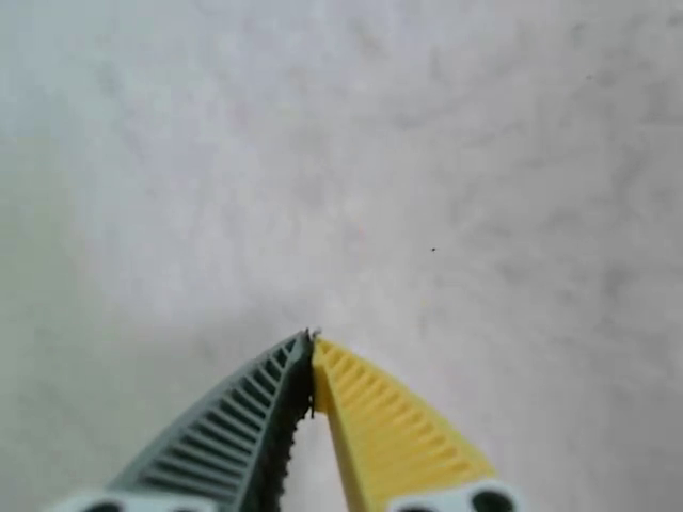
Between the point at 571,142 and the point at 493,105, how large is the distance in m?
0.027

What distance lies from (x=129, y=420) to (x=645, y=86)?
19.0 cm

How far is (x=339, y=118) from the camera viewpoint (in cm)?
15.6

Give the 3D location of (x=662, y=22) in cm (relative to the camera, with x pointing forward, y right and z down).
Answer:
(16.1, 10.7, -7.9)

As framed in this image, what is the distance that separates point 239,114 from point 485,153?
0.080 meters

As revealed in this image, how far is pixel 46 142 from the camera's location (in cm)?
15.8

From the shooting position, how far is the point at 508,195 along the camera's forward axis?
0.150 metres

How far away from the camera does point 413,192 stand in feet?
0.495

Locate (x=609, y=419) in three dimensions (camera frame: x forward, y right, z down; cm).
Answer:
(13.7, 7.5, 4.6)

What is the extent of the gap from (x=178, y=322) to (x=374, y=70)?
0.334ft

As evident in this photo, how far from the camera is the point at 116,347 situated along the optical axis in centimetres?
14.4

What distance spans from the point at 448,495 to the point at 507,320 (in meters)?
0.075

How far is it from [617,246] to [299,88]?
0.366 feet

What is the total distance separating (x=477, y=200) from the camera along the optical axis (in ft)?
0.492

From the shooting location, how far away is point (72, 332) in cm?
14.5

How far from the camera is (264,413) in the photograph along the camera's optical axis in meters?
0.098

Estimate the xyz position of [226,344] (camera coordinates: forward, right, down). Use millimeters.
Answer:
(143, -35, 26)

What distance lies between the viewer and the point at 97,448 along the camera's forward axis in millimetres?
138
